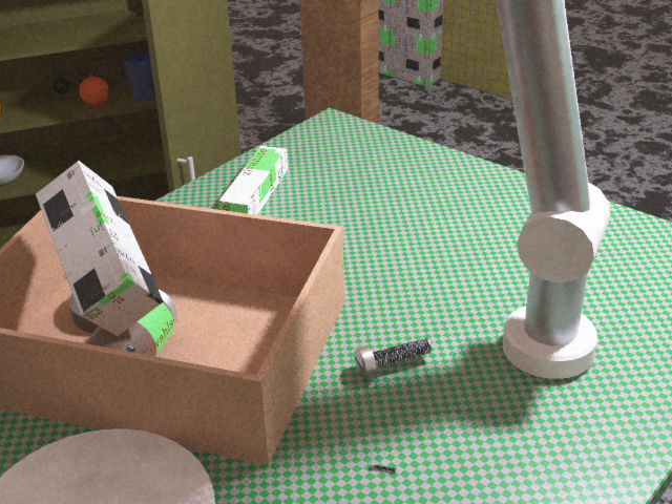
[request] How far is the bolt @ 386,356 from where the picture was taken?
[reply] Approx. 1097 millimetres
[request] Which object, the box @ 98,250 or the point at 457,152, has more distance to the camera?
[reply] The point at 457,152
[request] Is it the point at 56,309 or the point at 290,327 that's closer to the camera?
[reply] The point at 290,327
